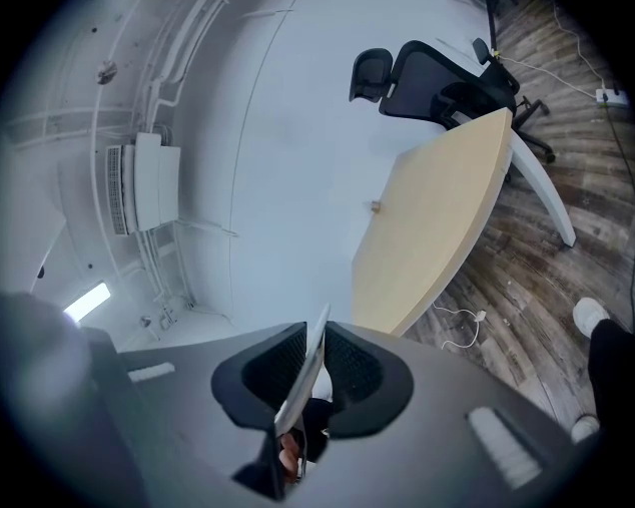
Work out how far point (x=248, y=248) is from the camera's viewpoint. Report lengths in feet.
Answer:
5.4 feet.
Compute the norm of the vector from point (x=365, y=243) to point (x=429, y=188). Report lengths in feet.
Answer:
2.3 feet.
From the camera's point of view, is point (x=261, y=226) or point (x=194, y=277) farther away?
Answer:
Point (x=194, y=277).
